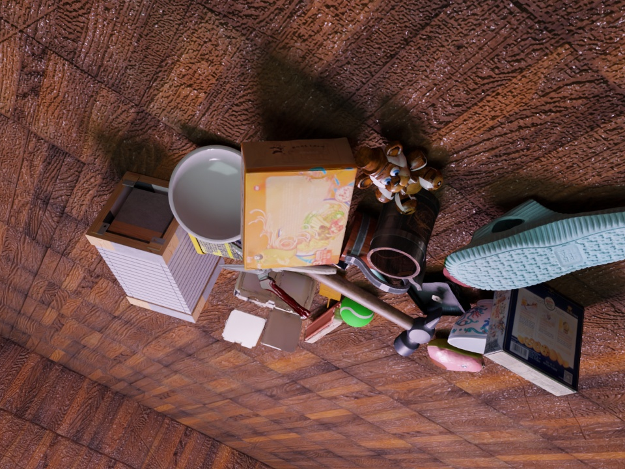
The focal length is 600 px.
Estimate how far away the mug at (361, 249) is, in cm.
90.0
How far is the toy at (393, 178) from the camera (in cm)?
76.4
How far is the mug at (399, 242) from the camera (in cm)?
84.4
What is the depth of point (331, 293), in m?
1.14
